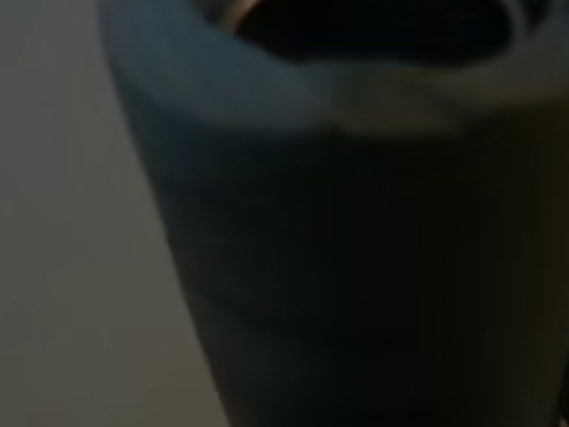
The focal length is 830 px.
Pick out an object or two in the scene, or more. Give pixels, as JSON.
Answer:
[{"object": "grip", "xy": [374, 253]}]

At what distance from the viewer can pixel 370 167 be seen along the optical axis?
52 millimetres

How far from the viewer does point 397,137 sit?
0.166ft

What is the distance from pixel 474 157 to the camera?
5.4cm

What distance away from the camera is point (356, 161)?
0.051m

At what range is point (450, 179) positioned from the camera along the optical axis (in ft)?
0.176

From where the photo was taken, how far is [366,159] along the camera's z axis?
5.1 centimetres
